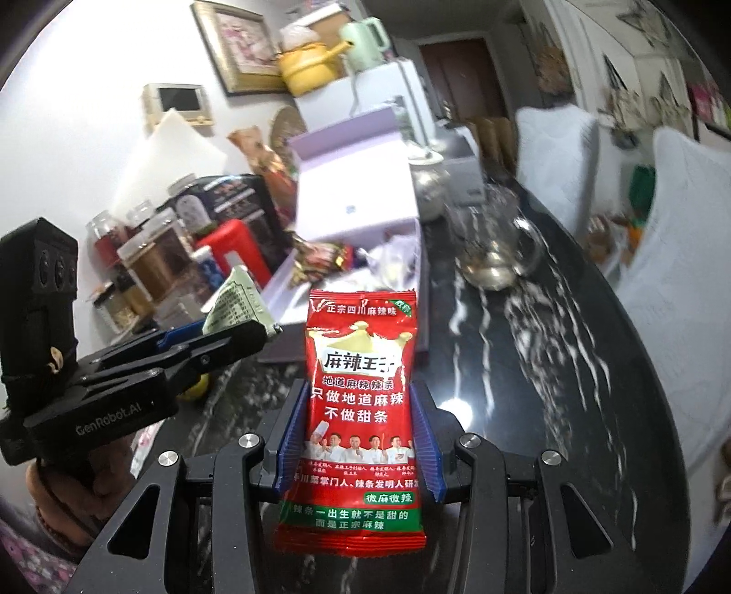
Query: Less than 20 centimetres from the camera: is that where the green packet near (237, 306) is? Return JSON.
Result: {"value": true}
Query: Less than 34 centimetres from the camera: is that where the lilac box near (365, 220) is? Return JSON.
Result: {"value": false}
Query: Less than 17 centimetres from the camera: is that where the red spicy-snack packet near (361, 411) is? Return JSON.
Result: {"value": true}
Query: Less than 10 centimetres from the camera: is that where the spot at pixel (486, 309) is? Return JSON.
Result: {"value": false}
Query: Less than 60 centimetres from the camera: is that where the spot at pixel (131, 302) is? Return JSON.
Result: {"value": true}
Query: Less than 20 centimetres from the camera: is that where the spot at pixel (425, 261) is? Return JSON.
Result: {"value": false}
